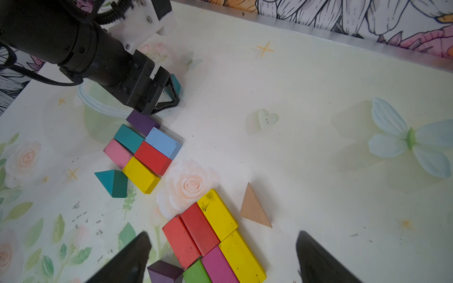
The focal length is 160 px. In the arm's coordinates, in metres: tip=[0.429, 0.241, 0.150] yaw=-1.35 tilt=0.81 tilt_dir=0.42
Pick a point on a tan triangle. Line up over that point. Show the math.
Tan triangle: pixel (252, 211)
Spot straight below the gripper: (243, 219)
Offset right in the image ~ 0.015 m
Offset up in the image ~ 0.010 m
Image right, in the arm's axes = (cos(yaw), sin(yaw)) = (cos(-1.35), sin(-1.35)) = (0.219, -0.976)
Image up, in the arm's axes = (-sin(yaw), cos(yaw)) = (0.976, 0.219)
Move = offset right * image right + offset up * image up = 0.015 * (0.219, -0.976) + 0.010 * (0.976, 0.219) = (0.013, -0.012) m
New position = tip + move = (0.429, 0.241) + (0.013, -0.012) = (0.442, 0.229) m
Distance to move = sqrt(0.013**2 + (-0.012)**2) = 0.018 m
Lined up already (within 0.02 m)? 0.018 < 0.02, so yes
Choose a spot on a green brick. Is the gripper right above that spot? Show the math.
Green brick: pixel (194, 272)
Spot straight below the gripper: (243, 219)
Offset right in the image ~ -0.063 m
Offset up in the image ~ -0.060 m
Image right, in the arm's axes = (cos(yaw), sin(yaw)) = (cos(-1.35), sin(-1.35)) = (0.219, -0.976)
Image up, in the arm's axes = (-sin(yaw), cos(yaw)) = (0.976, 0.219)
Move = offset right * image right + offset up * image up = -0.063 * (0.219, -0.976) + (-0.060) * (0.976, 0.219) = (-0.072, 0.048) m
New position = tip + move = (0.429, 0.241) + (-0.072, 0.048) = (0.357, 0.289) m
Distance to move = sqrt((-0.072)**2 + 0.048**2) = 0.087 m
Lined up (within 0.02 m)? 0.087 >= 0.02, so no
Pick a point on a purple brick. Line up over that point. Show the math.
Purple brick: pixel (140, 121)
Spot straight below the gripper: (243, 219)
Offset right in the image ~ -0.176 m
Offset up in the image ~ 0.148 m
Image right, in the arm's axes = (cos(yaw), sin(yaw)) = (cos(-1.35), sin(-1.35)) = (0.219, -0.976)
Image up, in the arm's axes = (-sin(yaw), cos(yaw)) = (0.976, 0.219)
Move = offset right * image right + offset up * image up = -0.176 * (0.219, -0.976) + 0.148 * (0.976, 0.219) = (0.106, 0.204) m
New position = tip + move = (0.429, 0.241) + (0.106, 0.204) = (0.535, 0.445) m
Distance to move = sqrt(0.106**2 + 0.204**2) = 0.230 m
Lined up already (within 0.02 m)? 0.230 >= 0.02, so no
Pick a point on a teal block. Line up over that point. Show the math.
Teal block: pixel (112, 178)
Spot straight below the gripper: (243, 219)
Offset right in the image ~ -0.200 m
Offset up in the image ~ 0.052 m
Image right, in the arm's axes = (cos(yaw), sin(yaw)) = (cos(-1.35), sin(-1.35)) = (0.219, -0.976)
Image up, in the arm's axes = (-sin(yaw), cos(yaw)) = (0.976, 0.219)
Move = offset right * image right + offset up * image up = -0.200 * (0.219, -0.976) + 0.052 * (0.976, 0.219) = (0.007, 0.207) m
New position = tip + move = (0.429, 0.241) + (0.007, 0.207) = (0.436, 0.448) m
Distance to move = sqrt(0.007**2 + 0.207**2) = 0.207 m
Lined up already (within 0.02 m)? 0.207 >= 0.02, so no
